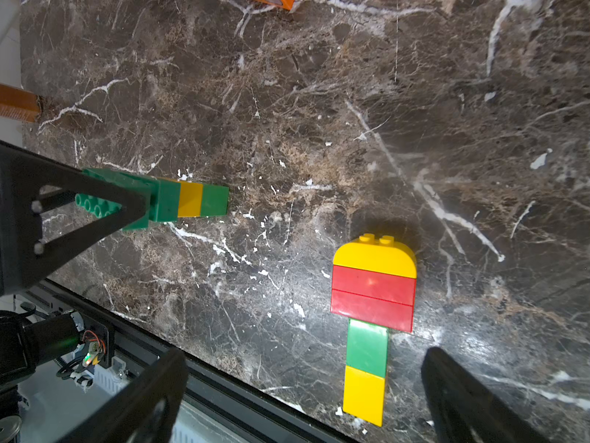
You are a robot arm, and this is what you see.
(1) Verify: point (14, 378) has smaller depth from the camera than point (358, 420). Yes or no?
Solution: no
(2) Depth-wise, which is further back, point (167, 113) or point (484, 183)?
Solution: point (167, 113)
(3) Camera-to-point (539, 226) range? [m]
Solution: about 0.166 m
(4) Checking: how far is point (166, 92) from my camera right now? [m]
Solution: about 0.333 m
(5) Roughly how far is point (484, 183) from point (358, 420) in the actual scene? [m]
Solution: about 0.227 m
(6) From where this photo was taken, how far away is point (456, 260)? [m]
Solution: about 0.190 m
